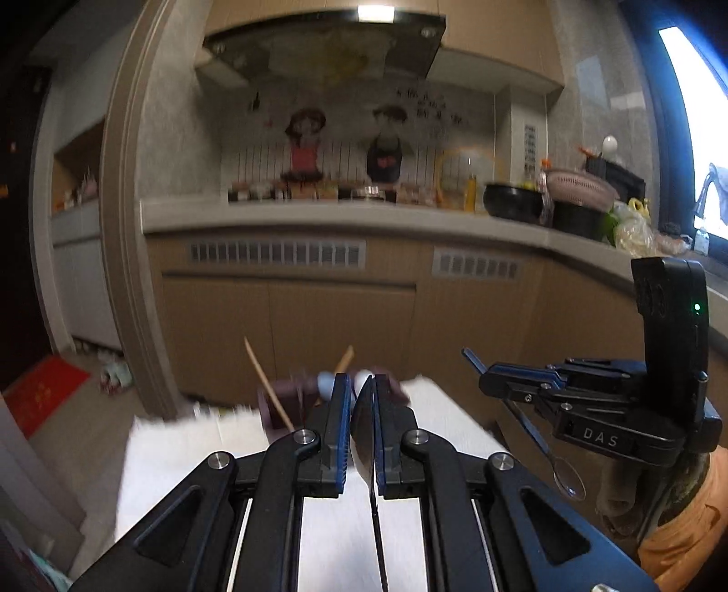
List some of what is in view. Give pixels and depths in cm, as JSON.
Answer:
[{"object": "metal spoon", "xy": [364, 433], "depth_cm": 10.9}]

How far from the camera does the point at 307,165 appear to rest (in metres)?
1.195

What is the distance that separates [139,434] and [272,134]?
1.346 metres

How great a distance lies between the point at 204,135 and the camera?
97.6 cm

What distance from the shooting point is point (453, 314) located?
32.66 inches

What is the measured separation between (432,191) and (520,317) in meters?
0.727

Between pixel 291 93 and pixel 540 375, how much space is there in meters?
1.498

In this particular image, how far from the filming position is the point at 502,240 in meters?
0.716

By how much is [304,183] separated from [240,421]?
3.731 ft

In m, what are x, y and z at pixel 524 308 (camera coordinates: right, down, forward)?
(0.533, -0.003, 0.812)

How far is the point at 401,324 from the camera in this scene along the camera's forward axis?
0.847m

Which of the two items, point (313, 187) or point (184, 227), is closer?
point (184, 227)

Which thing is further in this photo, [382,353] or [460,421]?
[382,353]

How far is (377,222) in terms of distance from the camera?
71.6 cm

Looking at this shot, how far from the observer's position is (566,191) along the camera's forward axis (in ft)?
2.009

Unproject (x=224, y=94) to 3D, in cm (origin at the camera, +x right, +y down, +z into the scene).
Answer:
(-71.7, -111.8, 99.6)

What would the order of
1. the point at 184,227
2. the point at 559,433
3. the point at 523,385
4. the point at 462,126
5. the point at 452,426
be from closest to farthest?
the point at 559,433 → the point at 523,385 → the point at 452,426 → the point at 184,227 → the point at 462,126

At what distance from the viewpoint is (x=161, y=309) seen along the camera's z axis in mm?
873
